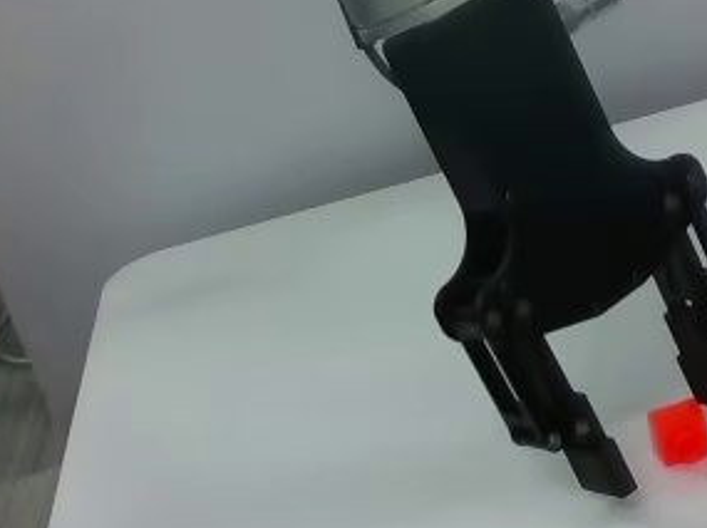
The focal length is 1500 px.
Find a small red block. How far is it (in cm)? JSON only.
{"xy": [683, 432], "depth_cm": 45.5}
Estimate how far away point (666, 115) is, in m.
0.689
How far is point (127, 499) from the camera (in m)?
0.527
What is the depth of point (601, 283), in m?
0.406
